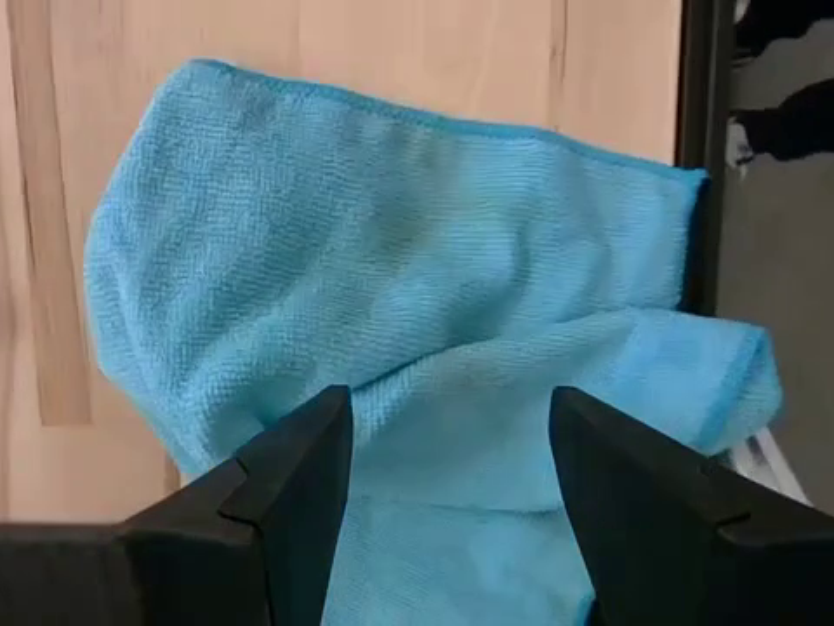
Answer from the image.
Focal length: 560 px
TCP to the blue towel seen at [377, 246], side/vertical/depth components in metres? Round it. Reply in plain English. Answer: 0.02 meters to the left, 0.01 meters up and 0.09 meters forward in the gripper frame.
